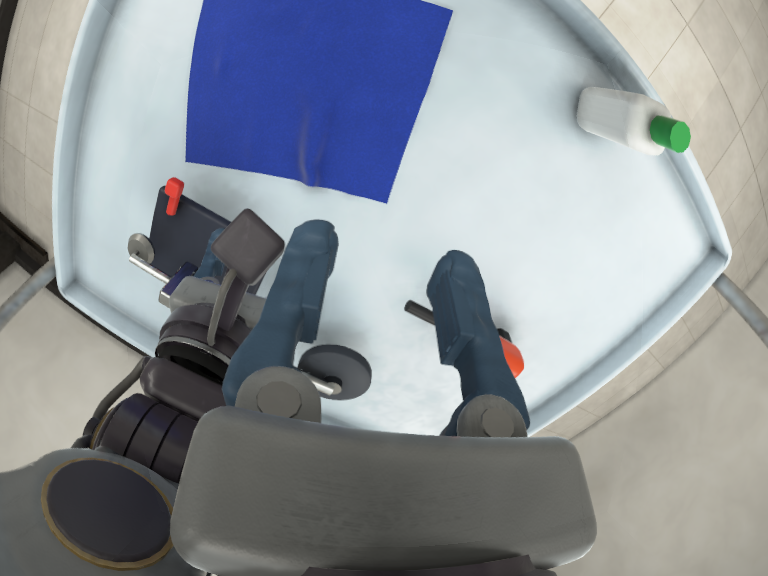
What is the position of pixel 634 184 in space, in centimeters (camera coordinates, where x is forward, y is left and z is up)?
(34.1, -33.9, 14.0)

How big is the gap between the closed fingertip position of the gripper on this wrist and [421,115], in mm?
268

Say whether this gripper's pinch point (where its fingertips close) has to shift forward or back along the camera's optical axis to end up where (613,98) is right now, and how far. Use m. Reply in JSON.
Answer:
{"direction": "forward", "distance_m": 0.101}

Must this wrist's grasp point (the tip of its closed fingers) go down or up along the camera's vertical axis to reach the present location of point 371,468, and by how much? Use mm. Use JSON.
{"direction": "down", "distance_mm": 36}

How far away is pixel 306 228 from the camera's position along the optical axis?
105 mm

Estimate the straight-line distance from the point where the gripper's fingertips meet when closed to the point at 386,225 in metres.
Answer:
0.28

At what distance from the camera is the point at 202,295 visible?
0.18 meters

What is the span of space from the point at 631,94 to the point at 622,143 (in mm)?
49

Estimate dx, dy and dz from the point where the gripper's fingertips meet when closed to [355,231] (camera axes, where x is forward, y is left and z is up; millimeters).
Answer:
(282, 36, 60)

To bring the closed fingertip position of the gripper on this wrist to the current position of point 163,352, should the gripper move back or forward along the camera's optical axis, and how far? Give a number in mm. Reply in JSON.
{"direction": "forward", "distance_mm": 21}

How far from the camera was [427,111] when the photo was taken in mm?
318

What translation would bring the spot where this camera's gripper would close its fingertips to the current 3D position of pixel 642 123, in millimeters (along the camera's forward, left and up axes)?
(77, -224, 133)

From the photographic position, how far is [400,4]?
0.25 m

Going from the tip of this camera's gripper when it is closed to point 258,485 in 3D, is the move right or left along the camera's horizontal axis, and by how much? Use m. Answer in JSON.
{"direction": "left", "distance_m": 0.017}

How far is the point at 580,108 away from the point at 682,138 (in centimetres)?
13.8

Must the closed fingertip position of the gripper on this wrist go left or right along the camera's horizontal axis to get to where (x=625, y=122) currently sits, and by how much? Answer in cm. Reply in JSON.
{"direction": "right", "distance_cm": 21.5}

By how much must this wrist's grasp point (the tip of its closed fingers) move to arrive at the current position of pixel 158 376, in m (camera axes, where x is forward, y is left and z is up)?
(0.012, 0.114, -0.054)

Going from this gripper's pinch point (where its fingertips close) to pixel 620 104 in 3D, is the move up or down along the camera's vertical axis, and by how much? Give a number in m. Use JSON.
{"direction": "up", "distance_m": 0.158}

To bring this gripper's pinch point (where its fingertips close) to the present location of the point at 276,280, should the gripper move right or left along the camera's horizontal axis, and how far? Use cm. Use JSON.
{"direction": "left", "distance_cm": 3.1}
